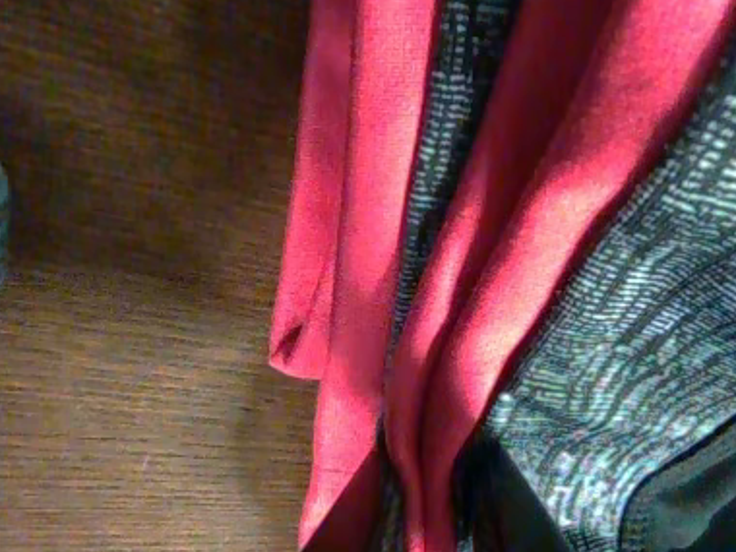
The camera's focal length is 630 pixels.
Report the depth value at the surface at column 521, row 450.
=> Maybe 9.2 cm.
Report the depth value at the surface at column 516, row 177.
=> Maybe 7.5 cm.
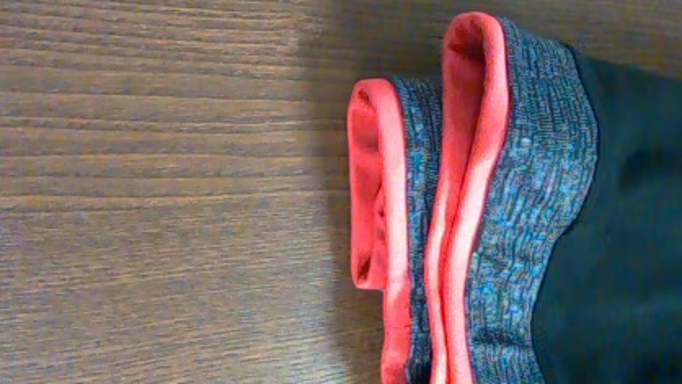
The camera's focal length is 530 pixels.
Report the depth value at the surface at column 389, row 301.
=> Maybe 18.2 cm.
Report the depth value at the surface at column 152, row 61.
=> Maybe 17.2 cm.
